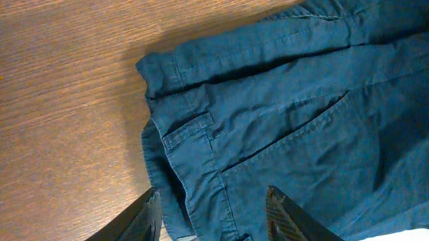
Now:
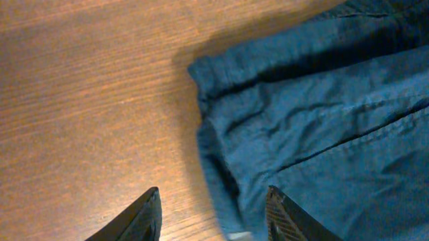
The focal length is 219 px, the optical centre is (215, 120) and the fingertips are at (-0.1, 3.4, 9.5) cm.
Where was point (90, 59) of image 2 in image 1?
[47, 62]
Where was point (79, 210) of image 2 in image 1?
[46, 220]
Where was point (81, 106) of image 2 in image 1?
[41, 111]
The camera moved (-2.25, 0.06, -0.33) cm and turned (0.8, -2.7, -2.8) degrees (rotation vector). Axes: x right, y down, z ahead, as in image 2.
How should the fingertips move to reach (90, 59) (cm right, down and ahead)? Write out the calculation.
Match in image 1: (47, 62)
Lens distortion: small
Without the rotation = (47, 62) rotated by (-0.8, 2.7, 2.8) degrees = (66, 60)
Parallax in x = 66 - 90 = -24 px
Pixels from centre = 66 - 215 = -149 px
Depth = (focal length * move right - pixels from centre * move ahead) / parallax = (219 * (-2.25) - (-149) * (-0.33)) / (-24) = (-492.75 - 49.17) / (-24) = -541.92 / (-24) = 22.6 cm
Right of the camera ≈ -13.1 cm
Down from the camera ≈ -6.4 cm
Offset = (right, down, depth) - fingertips = (-13.1, -6.4, 22.6) - (-0.1, 3.4, 9.5) = (-13.0, -9.8, 13.1) cm
Between the fingers? no
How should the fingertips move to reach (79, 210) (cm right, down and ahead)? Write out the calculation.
Match in image 1: (46, 220)
Lens distortion: small
Without the rotation = (46, 220) rotated by (-0.8, 2.7, 2.8) degrees = (56, 212)
Parallax in x = 56 - 79 = -23 px
Pixels from centre = 56 - 215 = -159 px
Depth = (focal length * move right - pixels from centre * move ahead) / parallax = (219 * (-2.25) - (-159) * (-0.33)) / (-23) = (-492.75 - 52.47) / (-23) = -545.22 / (-23) = 23.7 cm
Right of the camera ≈ -14.9 cm
Down from the camera ≈ 9.9 cm
Offset = (right, down, depth) - fingertips = (-14.9, 9.9, 23.7) - (-0.1, 3.4, 9.5) = (-14.8, 6.5, 14.2) cm
Between the fingers? no
